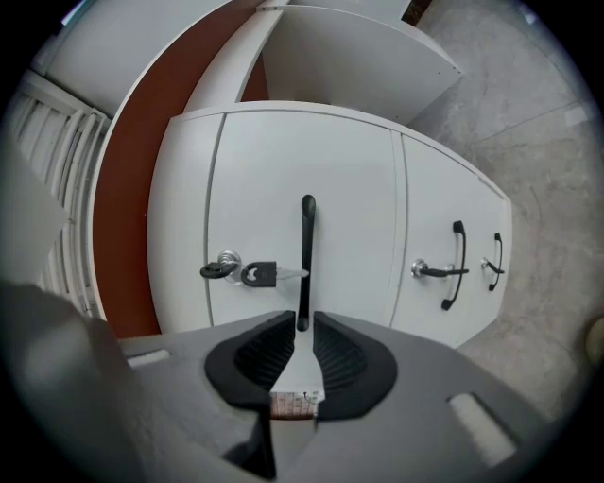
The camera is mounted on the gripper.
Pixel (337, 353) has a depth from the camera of 71 mm.
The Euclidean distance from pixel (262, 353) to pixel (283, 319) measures 27 mm.
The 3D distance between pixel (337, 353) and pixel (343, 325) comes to 17 mm.
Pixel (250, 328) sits 74 mm from the camera.
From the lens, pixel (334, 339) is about 75 mm away.
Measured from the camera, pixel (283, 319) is 92 mm away.
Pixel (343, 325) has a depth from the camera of 79 mm.
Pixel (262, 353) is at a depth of 69 mm.
